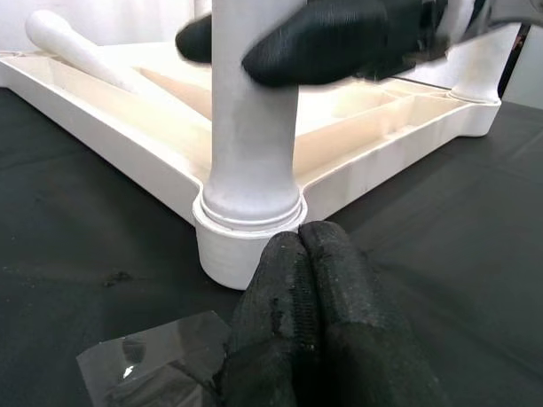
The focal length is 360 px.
For the spot at [6, 315] and the spot at [121, 197], which is farther from the camera?
=> Probably the spot at [121, 197].
Distance of the spot at [20, 283] from the lens, in inches?
=> Maybe 7 in.
How far is the spot at [491, 274] from where the picture was taken, in inches?
=> I'd say 8 in.
